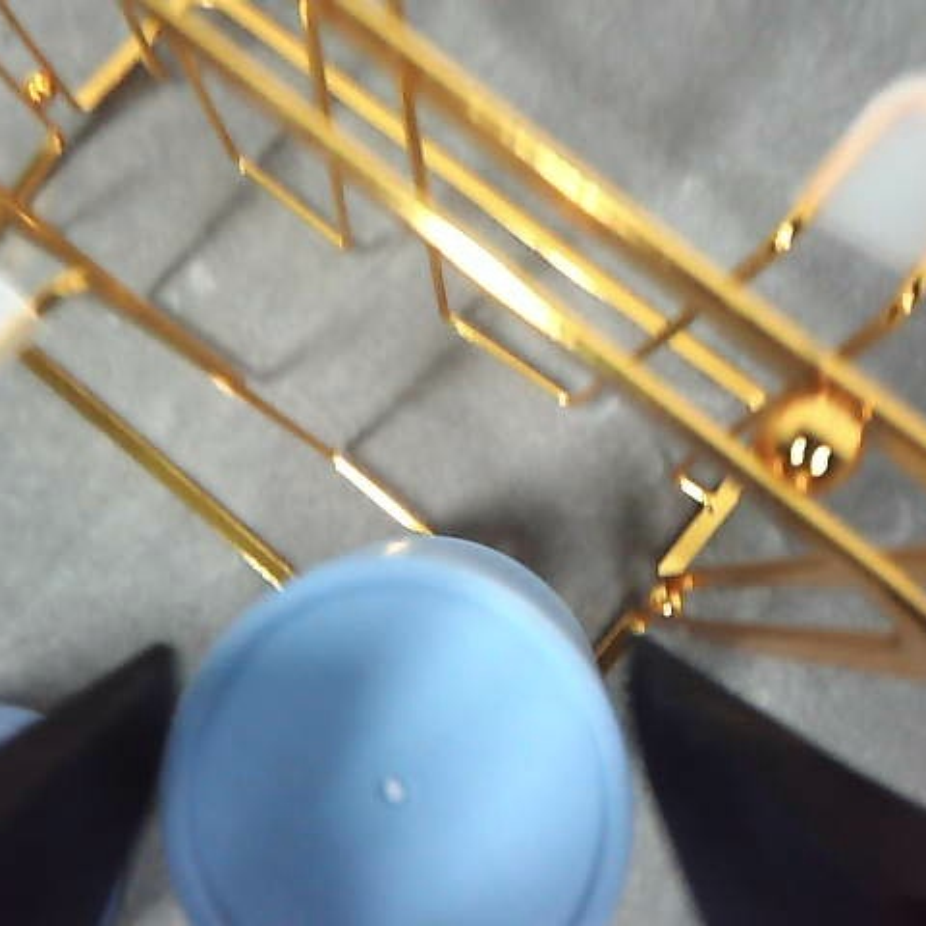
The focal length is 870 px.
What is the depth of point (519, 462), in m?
0.252
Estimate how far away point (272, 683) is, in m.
0.105
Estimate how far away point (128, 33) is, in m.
0.279
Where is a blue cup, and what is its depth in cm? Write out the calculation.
Pixel: (396, 753)
Endpoints: (172, 732), (620, 732)
Apparent span = 620 - 172 = 448 px
True span: about 5.3 cm
Distance from the camera = focal length * true span / apparent span = 870 * 5.3 / 448 = 10.3 cm
